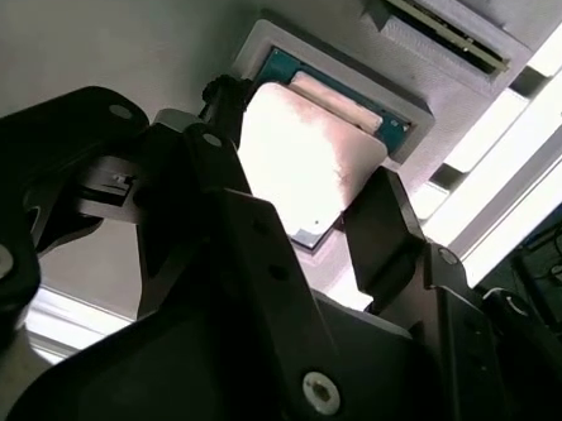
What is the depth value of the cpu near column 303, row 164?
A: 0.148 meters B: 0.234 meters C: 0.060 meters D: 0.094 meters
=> A
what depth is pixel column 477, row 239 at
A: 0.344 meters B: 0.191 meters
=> B
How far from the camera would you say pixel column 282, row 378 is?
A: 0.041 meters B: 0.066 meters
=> B
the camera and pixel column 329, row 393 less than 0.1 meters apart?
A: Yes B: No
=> A
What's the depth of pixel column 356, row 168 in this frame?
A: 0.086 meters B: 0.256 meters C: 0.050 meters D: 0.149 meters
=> D
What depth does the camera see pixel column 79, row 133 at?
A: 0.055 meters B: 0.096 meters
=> B
